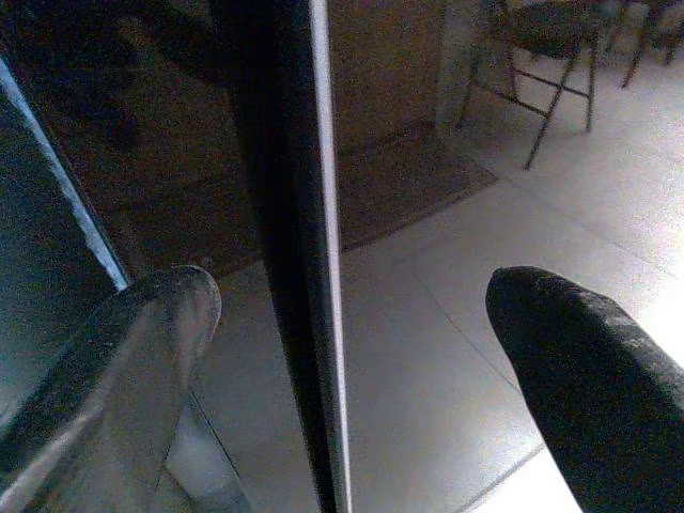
Report the depth value at the spot at (570, 335). Reply in plain English.
=> Somewhere near 2.9 inches.
Could you estimate how far the spot at (142, 370) is from the camera? Reply in plain English.
=> 2.6 inches or so.
How long would a straight line from the spot at (634, 434) to the spot at (58, 409) be? Reply in plain English.
=> roughly 3.0 inches
Is the spot at (175, 392) or is the spot at (634, 434) the farther one from the camera? Reply in plain English.
=> The more distant is the spot at (175, 392).
Estimate how far from the lens the spot at (584, 418) is. Reply in plain English.
=> 2.7 inches, roughly.
Has the spot at (58, 409) got more than 1 inch of space between it and the camera?
=> yes
